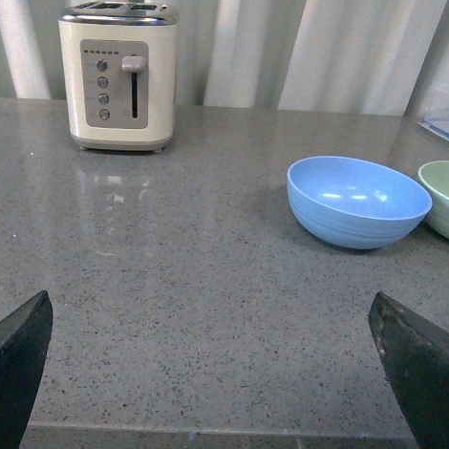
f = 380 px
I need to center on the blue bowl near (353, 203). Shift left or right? right
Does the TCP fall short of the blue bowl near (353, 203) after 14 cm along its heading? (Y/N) Y
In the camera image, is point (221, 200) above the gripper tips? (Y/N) Y
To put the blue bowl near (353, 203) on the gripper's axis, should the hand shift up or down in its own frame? down
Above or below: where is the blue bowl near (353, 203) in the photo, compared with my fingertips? above
